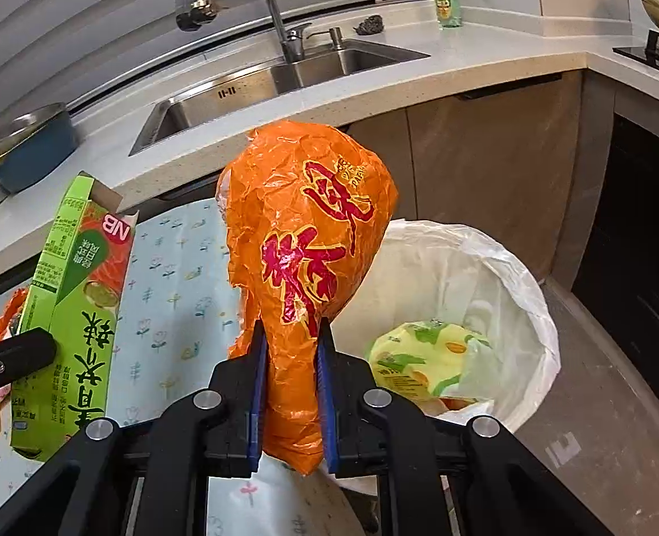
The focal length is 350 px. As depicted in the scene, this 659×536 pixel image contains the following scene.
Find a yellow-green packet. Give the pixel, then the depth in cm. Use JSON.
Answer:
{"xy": [428, 358], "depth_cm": 34.6}

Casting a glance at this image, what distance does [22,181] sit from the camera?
603 millimetres

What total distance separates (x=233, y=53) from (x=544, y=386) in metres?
1.004

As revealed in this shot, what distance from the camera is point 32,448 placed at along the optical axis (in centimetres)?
10.5

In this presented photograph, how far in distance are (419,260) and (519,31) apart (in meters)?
0.767

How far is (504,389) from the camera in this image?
11.45 inches

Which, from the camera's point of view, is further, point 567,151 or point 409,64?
point 567,151

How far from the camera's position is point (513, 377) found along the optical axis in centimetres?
28.1

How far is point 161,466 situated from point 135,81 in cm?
108.2

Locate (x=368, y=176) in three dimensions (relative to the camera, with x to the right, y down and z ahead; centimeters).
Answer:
(1.6, -3.7, 14.0)

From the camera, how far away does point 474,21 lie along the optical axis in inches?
30.92

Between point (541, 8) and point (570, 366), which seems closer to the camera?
point (541, 8)

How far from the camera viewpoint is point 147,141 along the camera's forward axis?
1.864 feet

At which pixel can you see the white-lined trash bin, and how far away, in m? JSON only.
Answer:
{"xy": [508, 272], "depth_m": 0.294}

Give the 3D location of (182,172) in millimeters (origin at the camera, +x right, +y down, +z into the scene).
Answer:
(-201, -131, 444)

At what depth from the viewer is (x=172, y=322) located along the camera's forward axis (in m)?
0.300

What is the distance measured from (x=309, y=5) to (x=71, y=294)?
1.057 m

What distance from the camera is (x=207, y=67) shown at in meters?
0.823

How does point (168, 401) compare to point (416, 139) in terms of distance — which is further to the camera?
point (416, 139)

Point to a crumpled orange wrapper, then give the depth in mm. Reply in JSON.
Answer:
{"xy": [308, 249], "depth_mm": 112}
